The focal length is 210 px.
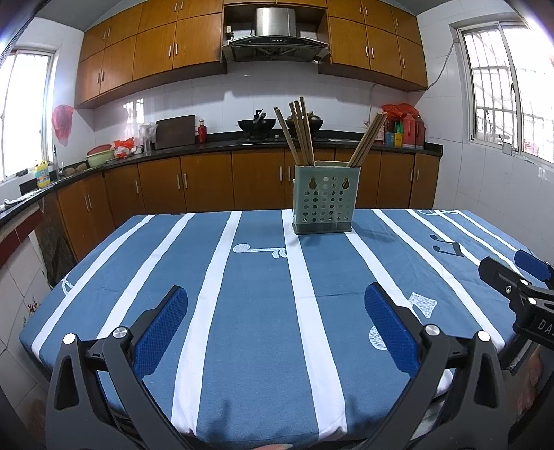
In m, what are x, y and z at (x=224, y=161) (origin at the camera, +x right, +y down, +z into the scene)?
(-0.367, -0.447, 1.432)

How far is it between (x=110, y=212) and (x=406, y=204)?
2.67 meters

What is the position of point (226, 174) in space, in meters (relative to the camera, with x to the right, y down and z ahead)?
(-0.360, -0.357, 1.474)

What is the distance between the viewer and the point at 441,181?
1.60 m

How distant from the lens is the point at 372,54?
1.32 metres

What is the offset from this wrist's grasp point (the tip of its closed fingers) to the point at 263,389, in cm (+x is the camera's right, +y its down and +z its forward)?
(-1.2, 11.7, 2.3)

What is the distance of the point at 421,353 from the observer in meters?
0.05

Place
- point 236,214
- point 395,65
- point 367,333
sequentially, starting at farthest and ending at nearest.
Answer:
1. point 395,65
2. point 236,214
3. point 367,333

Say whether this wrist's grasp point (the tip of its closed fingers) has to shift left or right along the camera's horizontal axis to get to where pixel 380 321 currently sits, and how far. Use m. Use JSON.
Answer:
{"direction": "right", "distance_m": 0.052}

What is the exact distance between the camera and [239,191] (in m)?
1.53

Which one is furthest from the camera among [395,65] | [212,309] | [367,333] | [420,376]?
[395,65]

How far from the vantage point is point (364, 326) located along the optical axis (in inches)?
8.62

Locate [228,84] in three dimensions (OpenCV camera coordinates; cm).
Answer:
(-45.3, -132.0, 167.6)

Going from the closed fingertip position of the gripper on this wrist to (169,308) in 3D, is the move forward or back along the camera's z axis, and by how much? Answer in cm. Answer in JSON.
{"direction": "back", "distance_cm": 4.2}

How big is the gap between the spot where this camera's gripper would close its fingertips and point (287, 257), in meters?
0.24

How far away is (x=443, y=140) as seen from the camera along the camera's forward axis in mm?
1475

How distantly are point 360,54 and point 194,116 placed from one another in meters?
1.64

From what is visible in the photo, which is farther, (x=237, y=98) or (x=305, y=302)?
(x=237, y=98)

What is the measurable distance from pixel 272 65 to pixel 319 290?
6.917 ft

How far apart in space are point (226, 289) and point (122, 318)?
0.16 meters

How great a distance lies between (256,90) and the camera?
5.665 ft

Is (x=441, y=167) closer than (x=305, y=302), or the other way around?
(x=305, y=302)

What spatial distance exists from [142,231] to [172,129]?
170.7 cm

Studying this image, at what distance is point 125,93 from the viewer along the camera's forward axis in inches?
56.58

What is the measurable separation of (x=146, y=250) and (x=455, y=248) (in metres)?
0.68

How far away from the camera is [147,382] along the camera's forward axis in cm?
14.0
